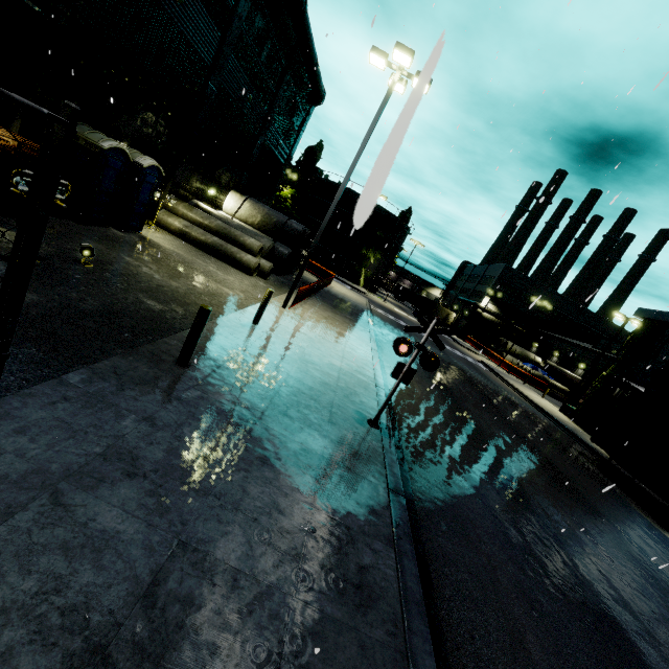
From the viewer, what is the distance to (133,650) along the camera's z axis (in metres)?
2.37

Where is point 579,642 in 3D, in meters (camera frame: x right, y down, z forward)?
(3.70, 4.64, 5.05)

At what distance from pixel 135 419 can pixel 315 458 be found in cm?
272

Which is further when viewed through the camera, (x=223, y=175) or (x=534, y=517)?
(x=223, y=175)

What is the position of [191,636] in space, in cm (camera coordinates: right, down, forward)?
(-111, 235, 261)

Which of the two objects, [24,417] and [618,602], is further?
[618,602]

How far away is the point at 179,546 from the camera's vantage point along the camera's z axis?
3.18 m

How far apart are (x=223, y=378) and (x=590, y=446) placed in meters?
23.9

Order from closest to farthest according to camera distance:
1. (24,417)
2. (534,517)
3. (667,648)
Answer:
(24,417)
(667,648)
(534,517)

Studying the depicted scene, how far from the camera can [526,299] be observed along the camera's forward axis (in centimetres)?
5962

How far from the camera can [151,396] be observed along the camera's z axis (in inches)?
193

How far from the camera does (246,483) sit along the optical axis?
4.30 m

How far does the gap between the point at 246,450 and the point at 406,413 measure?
673cm

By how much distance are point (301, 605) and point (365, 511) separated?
1.87 meters

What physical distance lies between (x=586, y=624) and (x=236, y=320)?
9.75 m

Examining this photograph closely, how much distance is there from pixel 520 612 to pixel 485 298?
6088 centimetres

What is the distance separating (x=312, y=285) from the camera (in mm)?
18156

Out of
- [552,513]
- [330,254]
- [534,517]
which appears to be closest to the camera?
[534,517]

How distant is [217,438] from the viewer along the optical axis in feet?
15.8

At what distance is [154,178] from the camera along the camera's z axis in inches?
531

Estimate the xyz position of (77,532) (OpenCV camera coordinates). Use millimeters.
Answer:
(-2198, 1697, 2865)

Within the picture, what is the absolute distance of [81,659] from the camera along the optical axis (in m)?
2.21

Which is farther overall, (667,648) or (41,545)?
(667,648)
